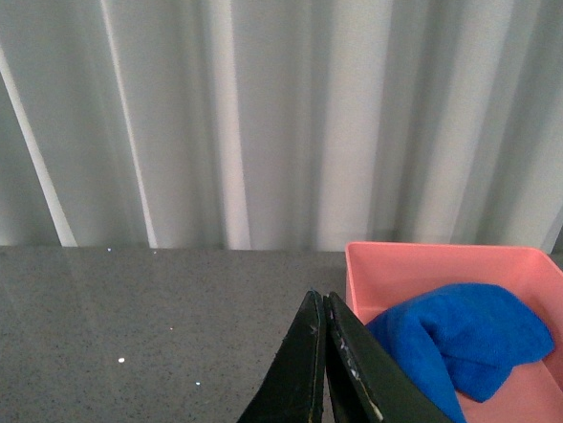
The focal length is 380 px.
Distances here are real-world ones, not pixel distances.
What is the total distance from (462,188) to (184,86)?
44.1 cm

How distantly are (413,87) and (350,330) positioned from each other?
539 mm

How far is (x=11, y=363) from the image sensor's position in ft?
1.481

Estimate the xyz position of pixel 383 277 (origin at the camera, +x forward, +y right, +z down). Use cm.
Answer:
(52.3, 14.1, 9.0)

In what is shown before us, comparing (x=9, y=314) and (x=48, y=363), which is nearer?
(x=48, y=363)

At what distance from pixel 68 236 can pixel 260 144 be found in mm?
385

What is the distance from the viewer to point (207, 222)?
695 mm

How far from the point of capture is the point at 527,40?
507 mm

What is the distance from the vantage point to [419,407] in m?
0.061

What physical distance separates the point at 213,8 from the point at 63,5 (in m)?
0.209

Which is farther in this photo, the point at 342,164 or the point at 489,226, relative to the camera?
the point at 489,226

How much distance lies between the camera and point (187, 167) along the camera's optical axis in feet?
2.062

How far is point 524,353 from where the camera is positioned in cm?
39.0

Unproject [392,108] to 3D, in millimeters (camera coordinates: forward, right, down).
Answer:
(555, 161, -150)

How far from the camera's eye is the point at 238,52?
50.0 centimetres

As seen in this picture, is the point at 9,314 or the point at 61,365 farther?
the point at 9,314

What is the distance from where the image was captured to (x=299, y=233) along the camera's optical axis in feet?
2.258

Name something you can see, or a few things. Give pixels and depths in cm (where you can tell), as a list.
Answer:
- bench (137,318): 51.7 cm
- bin (424,261)
